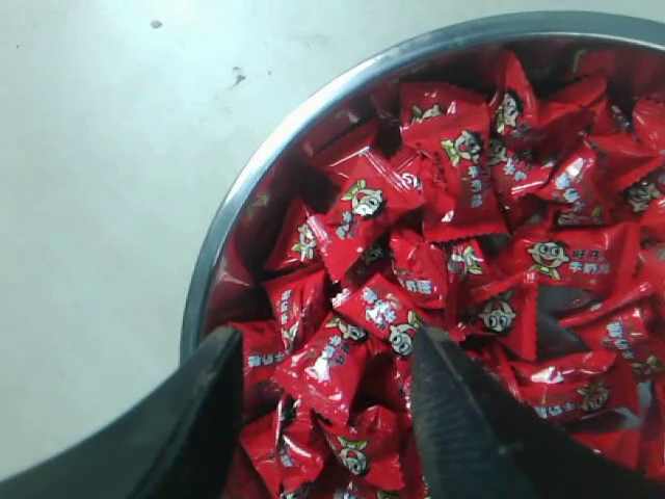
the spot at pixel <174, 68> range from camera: 23.9 centimetres
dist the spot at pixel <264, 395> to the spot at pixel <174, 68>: 15.2 centimetres
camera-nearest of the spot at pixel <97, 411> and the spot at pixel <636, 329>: the spot at pixel <636, 329>
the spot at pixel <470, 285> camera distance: 17.7 centimetres
